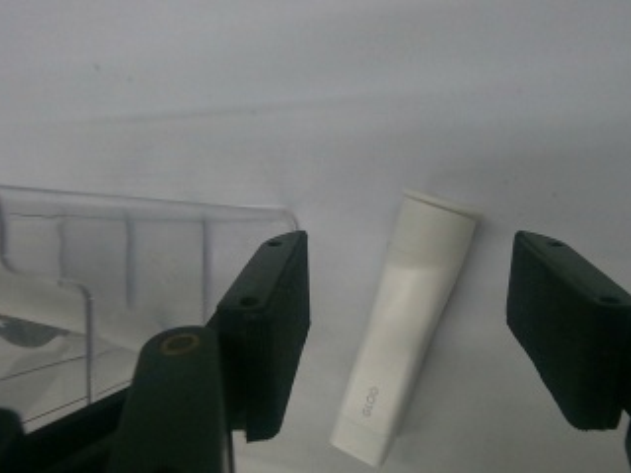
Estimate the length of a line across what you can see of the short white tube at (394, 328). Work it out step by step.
Physical size ≈ 1.8 cm
Edge pixels: (372, 321), (428, 340)
Size in the image = √((428 - 372)² + (340 - 321)²) = 59 px
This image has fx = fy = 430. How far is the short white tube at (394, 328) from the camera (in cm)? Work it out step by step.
Depth = focal length × physical size / size in the image = 430 × 1.8 / 59 = 13.1 cm
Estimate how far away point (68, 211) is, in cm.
20.4
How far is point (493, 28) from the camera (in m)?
0.141
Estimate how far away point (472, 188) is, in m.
0.144
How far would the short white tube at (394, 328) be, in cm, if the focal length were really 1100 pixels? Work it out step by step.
Depth = focal length × physical size / size in the image = 1100 × 1.8 / 59 = 33.6 cm
